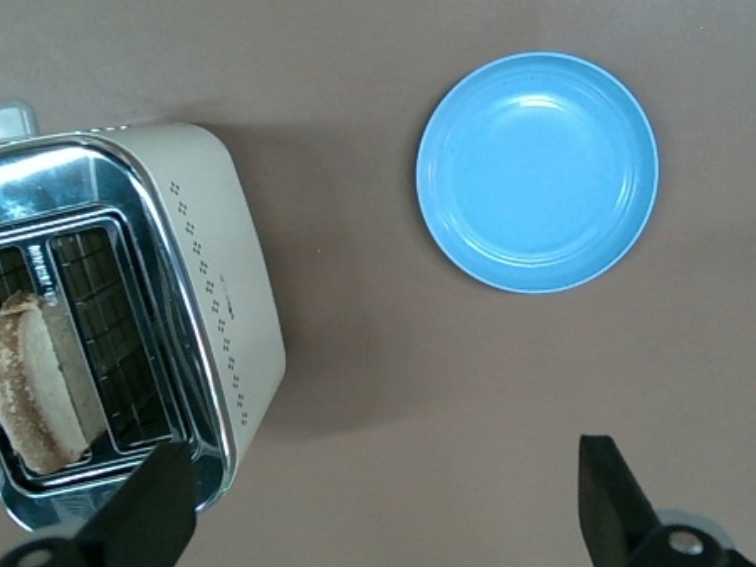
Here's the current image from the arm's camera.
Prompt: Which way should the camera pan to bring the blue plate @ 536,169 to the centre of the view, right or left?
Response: right

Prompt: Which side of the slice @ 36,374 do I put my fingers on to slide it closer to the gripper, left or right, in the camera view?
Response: left

